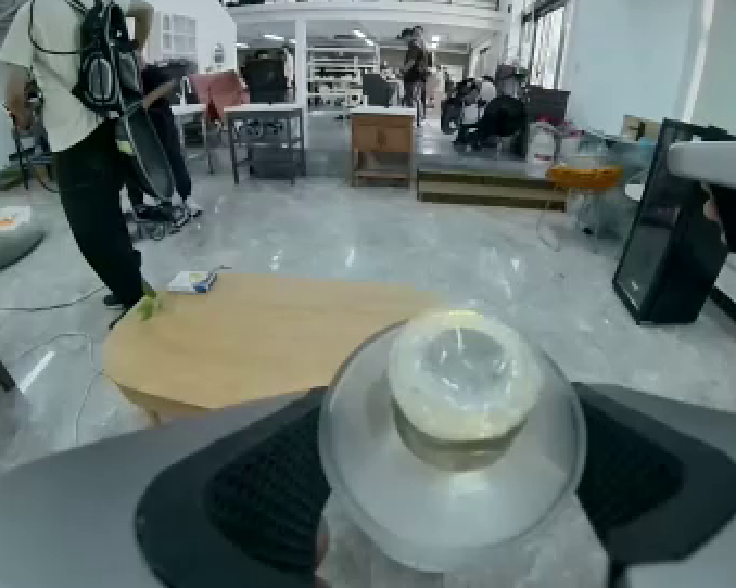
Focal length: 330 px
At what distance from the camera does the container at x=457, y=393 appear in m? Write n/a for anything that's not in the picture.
Approximately 0.07 m
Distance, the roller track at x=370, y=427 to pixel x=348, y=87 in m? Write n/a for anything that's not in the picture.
n/a
